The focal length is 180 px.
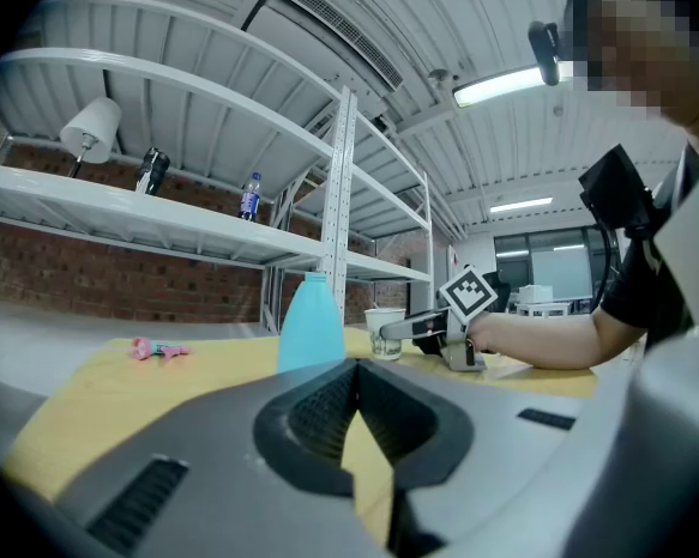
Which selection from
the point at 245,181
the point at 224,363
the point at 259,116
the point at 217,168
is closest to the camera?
the point at 224,363

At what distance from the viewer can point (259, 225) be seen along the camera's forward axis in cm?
44.9

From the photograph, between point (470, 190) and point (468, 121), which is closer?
point (468, 121)

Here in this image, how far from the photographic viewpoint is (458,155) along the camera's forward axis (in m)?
1.993

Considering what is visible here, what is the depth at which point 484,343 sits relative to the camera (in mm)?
234

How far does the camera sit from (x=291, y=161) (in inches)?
28.04

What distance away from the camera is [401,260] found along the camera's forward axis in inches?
91.36

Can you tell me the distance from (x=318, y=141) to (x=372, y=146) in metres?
0.626

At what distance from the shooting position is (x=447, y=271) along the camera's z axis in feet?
6.520

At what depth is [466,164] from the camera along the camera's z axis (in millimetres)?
2133

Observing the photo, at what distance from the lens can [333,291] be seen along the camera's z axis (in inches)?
25.29

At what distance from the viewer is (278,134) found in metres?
0.554

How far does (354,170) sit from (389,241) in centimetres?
144.0

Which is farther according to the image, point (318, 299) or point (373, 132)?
point (373, 132)

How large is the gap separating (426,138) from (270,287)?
248.1 cm

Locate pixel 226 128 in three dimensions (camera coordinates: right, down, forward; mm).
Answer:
(-484, -568, 493)

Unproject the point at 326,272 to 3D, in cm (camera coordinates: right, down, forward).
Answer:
(-7.7, -2.2, 60.8)

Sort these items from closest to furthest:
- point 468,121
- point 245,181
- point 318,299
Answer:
point 318,299, point 245,181, point 468,121

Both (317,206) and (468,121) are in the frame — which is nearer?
(317,206)

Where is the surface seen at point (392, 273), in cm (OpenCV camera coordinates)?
(22.9, -2.8, 94.4)

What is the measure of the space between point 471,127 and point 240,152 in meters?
2.464

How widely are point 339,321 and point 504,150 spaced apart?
315.0cm

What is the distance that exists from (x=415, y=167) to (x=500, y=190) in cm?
182.4
